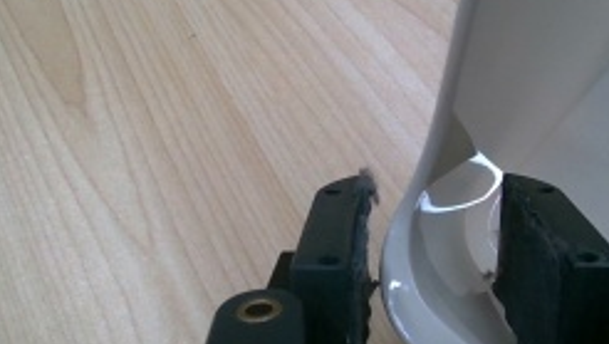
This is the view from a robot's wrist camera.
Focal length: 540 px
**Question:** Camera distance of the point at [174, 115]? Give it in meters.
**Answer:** I'd say 0.167 meters.

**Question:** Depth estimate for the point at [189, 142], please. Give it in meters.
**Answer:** I'd say 0.162 meters.

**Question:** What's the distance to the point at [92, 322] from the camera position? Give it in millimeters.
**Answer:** About 140 millimeters.

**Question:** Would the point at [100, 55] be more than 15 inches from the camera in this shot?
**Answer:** no

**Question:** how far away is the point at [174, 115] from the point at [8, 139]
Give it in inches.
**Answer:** About 1.8 inches apart.

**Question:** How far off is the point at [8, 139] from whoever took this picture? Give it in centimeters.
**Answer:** Depth: 16.7 centimeters.

